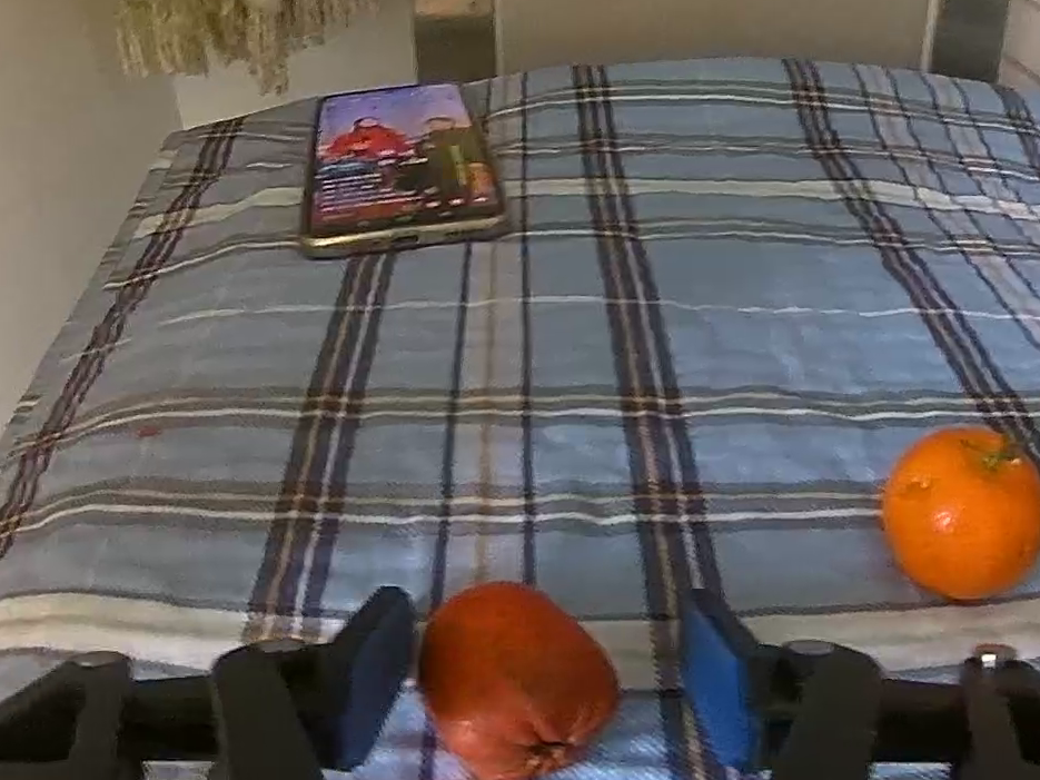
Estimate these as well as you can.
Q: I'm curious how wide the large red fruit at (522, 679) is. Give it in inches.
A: 1.4 inches
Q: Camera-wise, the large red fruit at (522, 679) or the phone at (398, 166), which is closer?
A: Closer: the large red fruit
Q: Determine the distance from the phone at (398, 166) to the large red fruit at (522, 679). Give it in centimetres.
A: approx 25.7 centimetres
